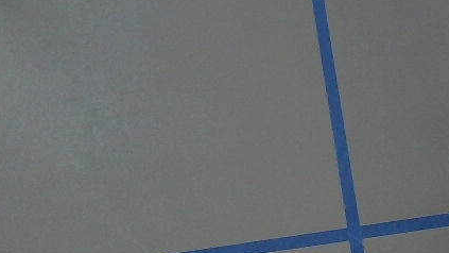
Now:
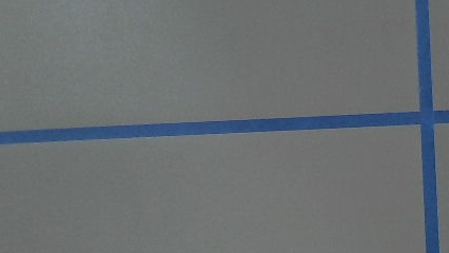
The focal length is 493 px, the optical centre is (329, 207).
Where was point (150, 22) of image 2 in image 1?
[81, 168]
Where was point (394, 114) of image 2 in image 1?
[322, 233]
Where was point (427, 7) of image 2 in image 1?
[344, 127]
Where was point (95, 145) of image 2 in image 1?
out of view
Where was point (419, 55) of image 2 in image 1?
[341, 173]
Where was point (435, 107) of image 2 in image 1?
[362, 223]
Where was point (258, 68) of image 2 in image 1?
[187, 201]
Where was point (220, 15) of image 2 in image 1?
[147, 154]
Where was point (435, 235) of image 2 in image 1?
out of view
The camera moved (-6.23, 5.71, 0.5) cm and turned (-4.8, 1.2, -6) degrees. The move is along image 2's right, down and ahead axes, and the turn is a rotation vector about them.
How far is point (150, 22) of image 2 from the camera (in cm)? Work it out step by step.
Same point in image 1: (81, 168)
Lens distortion: small
Corrected for the turn = (81, 168) rotated by (4.8, -1.2, 6) degrees = (72, 98)
Disparity in x = 72 - 150 = -78 px
Pixels from centre = 72 - 329 = -257 px
Depth = (focal length * move right - pixels from centre * move ahead) / disparity = (493 * (-6.23) - (-257) * 0.5) / (-78) = (-3071.39 - (-128.5)) / (-78) = -2942.89 / (-78) = 37.7 cm
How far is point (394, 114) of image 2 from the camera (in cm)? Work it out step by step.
Same point in image 1: (322, 233)
Lens distortion: small
Corrected for the turn = (322, 233) rotated by (4.8, -1.2, 6) degrees = (311, 190)
Disparity in x = 311 - 394 = -83 px
Pixels from centre = 311 - 329 = -18 px
Depth = (focal length * move right - pixels from centre * move ahead) / disparity = (493 * (-6.23) - (-18) * 0.5) / (-83) = (-3071.39 - (-9)) / (-83) = -3062.39 / (-83) = 36.9 cm
